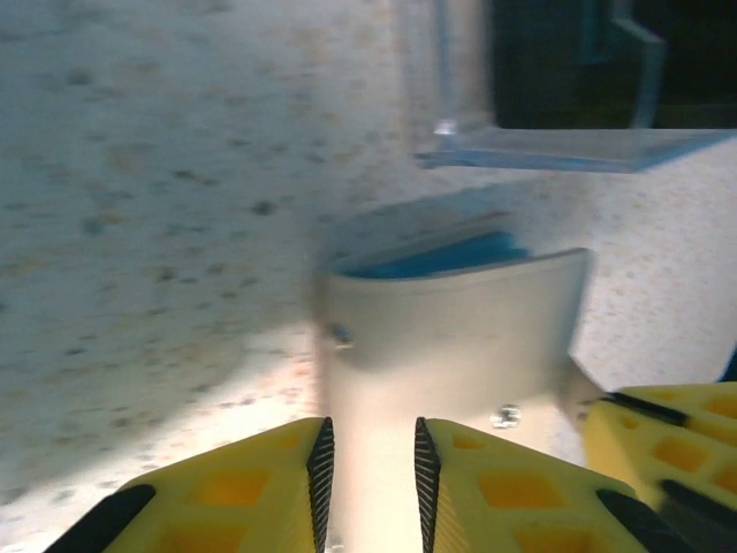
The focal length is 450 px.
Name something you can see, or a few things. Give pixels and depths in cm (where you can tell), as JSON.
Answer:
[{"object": "card holder", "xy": [461, 334], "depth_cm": 11.4}, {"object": "clear plastic box", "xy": [553, 150]}, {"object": "teal credit card", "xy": [442, 256], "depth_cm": 12.7}]

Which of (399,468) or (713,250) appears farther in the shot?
(713,250)

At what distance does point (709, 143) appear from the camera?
0.096 meters

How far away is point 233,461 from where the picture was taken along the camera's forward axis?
70 millimetres

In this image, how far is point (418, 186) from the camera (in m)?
0.117

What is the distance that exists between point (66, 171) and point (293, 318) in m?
0.054

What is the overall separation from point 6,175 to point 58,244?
12 millimetres

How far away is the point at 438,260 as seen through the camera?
0.125 m

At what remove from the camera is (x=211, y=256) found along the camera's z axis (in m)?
0.089

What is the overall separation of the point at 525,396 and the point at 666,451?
0.124 ft

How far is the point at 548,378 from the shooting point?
0.137m

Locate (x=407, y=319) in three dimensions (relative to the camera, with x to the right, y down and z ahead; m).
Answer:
(0.009, 0.010, 0.106)

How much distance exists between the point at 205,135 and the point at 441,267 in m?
0.069

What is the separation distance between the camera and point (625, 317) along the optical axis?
0.243 meters

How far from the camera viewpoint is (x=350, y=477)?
122 mm

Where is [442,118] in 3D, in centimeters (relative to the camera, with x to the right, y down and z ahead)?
(1.9, -4.0, 11.4)

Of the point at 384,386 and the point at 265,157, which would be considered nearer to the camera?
the point at 265,157

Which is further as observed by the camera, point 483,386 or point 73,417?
point 483,386
